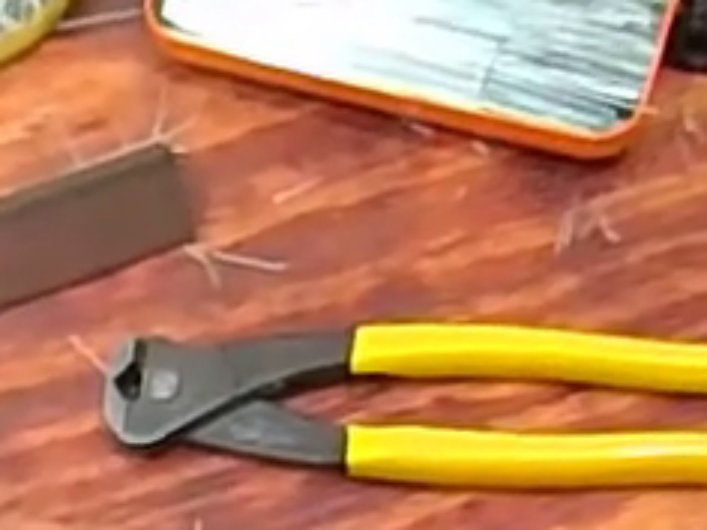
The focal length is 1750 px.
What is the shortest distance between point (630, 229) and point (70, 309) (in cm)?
15.2

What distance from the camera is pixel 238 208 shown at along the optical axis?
0.483m

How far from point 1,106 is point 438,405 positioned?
15.7 centimetres

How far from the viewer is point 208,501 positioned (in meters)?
0.436

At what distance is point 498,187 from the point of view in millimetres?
482

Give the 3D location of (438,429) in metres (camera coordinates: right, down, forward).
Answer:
(0.021, 0.040, 0.431)

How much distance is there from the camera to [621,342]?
45.0cm

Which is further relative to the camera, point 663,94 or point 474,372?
point 663,94

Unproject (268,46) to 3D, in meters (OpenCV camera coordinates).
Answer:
(-0.025, -0.063, 0.503)

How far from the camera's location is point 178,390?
1.429 ft

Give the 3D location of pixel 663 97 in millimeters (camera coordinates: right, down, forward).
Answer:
(88, -48, 496)

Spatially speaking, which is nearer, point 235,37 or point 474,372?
point 474,372

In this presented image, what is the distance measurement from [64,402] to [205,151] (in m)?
0.083

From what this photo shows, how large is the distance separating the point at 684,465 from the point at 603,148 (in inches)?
3.64

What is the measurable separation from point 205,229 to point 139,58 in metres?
0.064

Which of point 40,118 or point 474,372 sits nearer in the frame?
point 474,372

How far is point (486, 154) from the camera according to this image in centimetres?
48.6

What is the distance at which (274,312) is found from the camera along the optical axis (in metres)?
0.463

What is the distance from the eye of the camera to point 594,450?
1.413 ft

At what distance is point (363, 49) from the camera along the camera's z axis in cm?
50.0

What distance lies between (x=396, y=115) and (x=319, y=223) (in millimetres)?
41
